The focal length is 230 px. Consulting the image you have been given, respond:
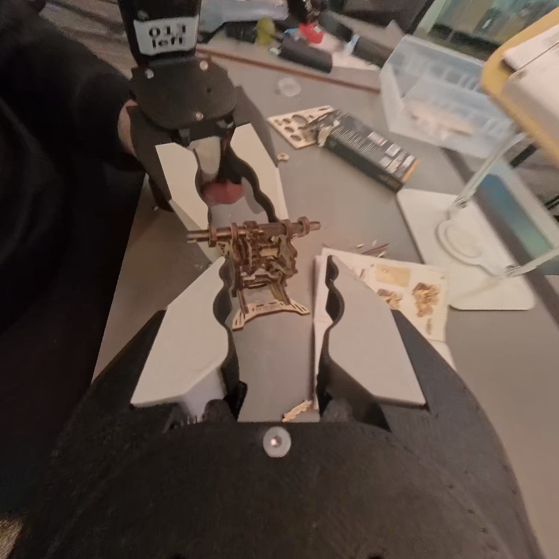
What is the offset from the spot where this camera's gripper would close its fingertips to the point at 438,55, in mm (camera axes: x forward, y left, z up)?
(388, -366, 502)

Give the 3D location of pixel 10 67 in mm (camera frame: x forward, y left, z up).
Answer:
(225, 259, 204)

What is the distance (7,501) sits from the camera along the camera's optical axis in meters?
0.187

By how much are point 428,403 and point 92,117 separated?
342mm

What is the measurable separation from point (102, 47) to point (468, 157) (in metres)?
2.495

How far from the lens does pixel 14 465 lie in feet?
0.594

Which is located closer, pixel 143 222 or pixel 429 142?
pixel 143 222

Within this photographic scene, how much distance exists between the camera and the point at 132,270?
247 millimetres

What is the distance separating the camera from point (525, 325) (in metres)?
0.325

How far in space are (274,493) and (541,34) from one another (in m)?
0.486

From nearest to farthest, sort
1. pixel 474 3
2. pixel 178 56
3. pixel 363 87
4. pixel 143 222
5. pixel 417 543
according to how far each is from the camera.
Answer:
pixel 417 543
pixel 178 56
pixel 143 222
pixel 363 87
pixel 474 3

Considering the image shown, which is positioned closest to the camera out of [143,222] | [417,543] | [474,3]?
[417,543]

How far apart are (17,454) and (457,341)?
0.440 metres

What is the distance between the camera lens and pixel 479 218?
0.418m

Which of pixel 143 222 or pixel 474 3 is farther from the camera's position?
pixel 474 3

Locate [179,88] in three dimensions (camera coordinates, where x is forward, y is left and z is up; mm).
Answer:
(172, 73, 140)

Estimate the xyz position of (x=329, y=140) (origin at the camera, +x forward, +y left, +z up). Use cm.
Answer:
(41.0, -8.8, 24.3)

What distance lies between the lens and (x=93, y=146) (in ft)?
0.832

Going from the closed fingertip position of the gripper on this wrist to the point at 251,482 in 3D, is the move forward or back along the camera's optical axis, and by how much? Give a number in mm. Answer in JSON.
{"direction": "back", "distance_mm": 109}

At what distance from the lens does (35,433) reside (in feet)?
0.601

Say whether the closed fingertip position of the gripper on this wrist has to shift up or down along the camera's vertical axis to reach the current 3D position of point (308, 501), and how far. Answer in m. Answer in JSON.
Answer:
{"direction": "down", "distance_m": 0.054}

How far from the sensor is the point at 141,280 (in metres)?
0.244

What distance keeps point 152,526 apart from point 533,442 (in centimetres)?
38.1

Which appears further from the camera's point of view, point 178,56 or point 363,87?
point 363,87

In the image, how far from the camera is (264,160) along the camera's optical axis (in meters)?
0.187

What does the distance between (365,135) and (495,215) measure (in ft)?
0.944

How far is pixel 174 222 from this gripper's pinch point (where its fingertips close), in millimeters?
194
